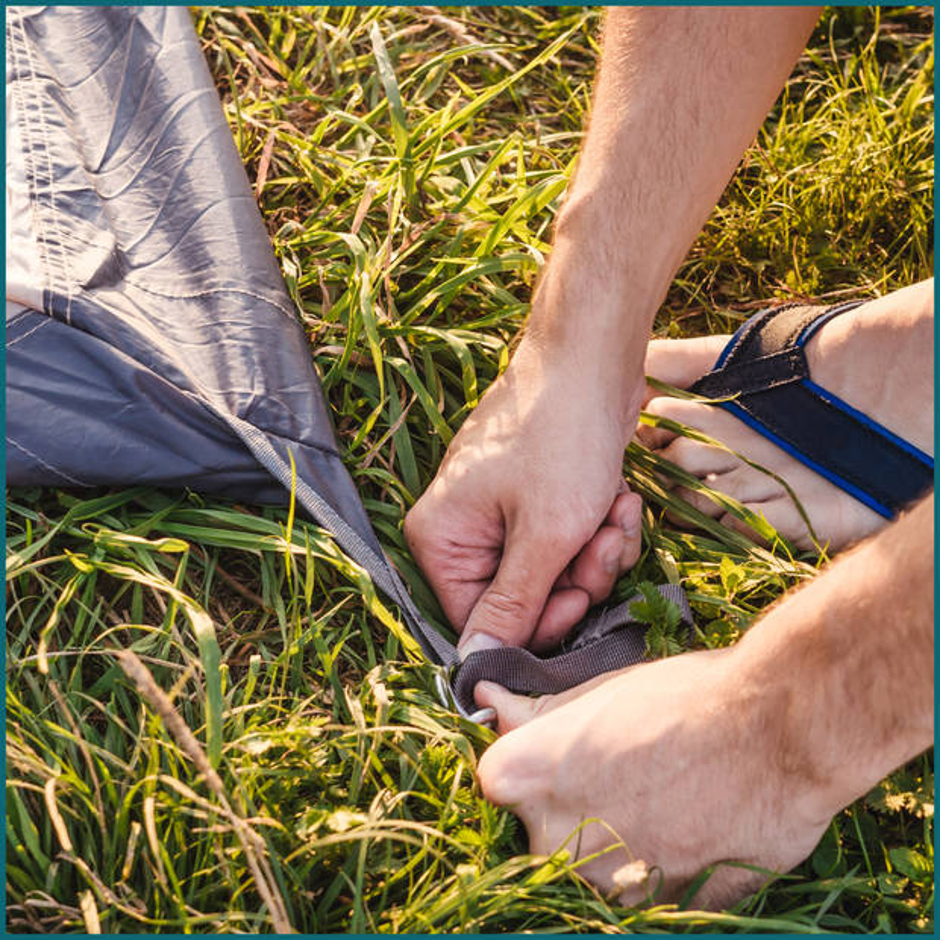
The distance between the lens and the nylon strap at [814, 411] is 25.8 inches.
